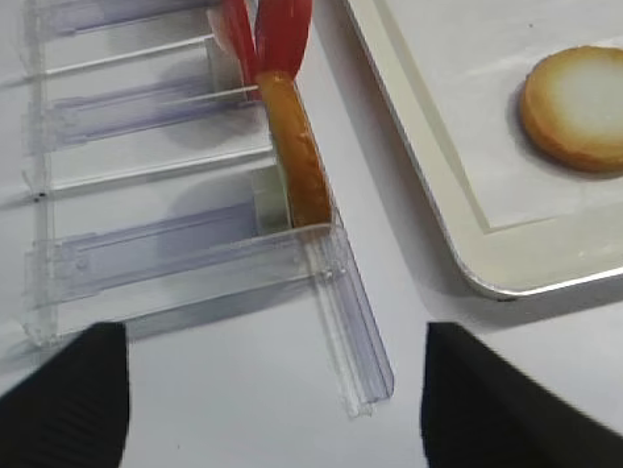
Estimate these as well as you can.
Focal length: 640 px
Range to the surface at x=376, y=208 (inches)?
15.9 in
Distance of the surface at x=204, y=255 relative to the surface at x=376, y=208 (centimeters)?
11.0 cm
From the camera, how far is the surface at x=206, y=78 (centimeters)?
46.2 cm
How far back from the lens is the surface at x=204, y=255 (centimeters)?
38.8 cm
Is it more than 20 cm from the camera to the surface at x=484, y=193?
yes
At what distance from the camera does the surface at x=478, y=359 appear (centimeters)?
10.2 cm
